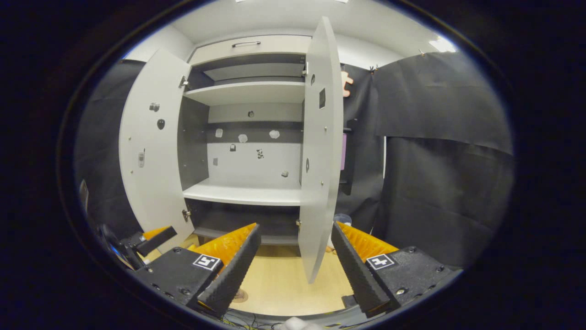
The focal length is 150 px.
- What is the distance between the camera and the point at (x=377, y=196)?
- 1.088 metres.
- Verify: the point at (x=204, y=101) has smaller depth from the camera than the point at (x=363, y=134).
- Yes.
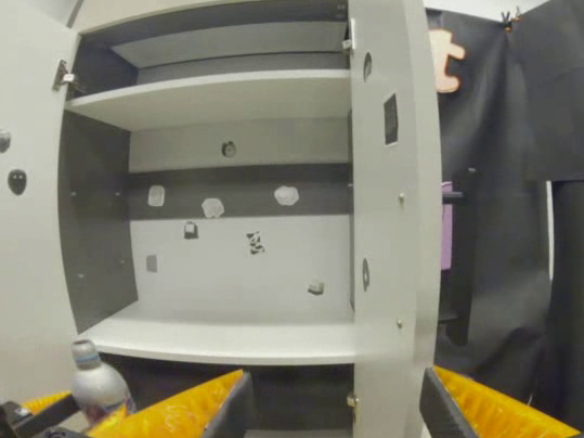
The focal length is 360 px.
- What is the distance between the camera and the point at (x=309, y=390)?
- 0.673 metres.
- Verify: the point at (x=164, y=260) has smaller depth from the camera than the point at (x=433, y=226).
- No.
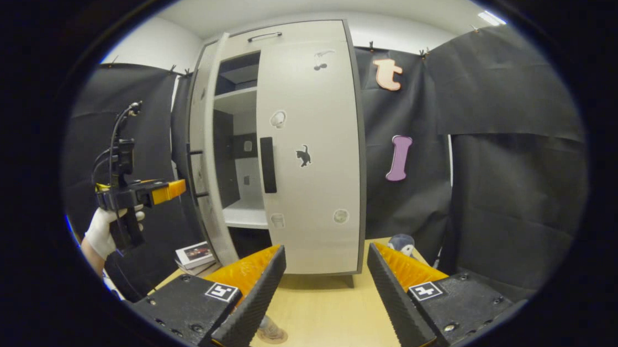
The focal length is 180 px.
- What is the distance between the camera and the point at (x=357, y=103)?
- 0.399 metres.
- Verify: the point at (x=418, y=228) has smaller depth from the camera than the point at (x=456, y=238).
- No.
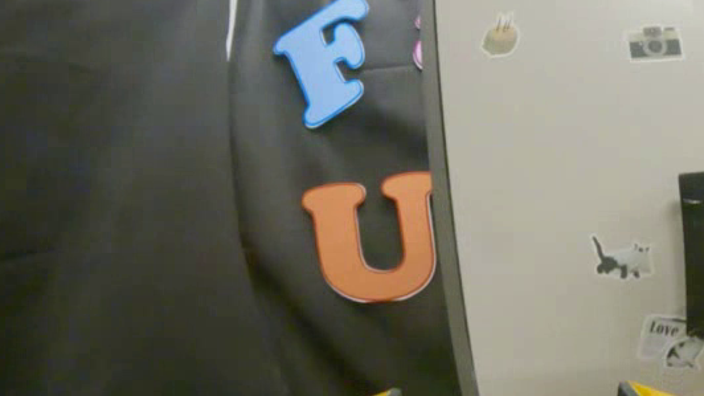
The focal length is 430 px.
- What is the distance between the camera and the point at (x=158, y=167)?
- 0.803 metres.
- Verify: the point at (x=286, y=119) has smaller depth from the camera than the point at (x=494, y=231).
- No.
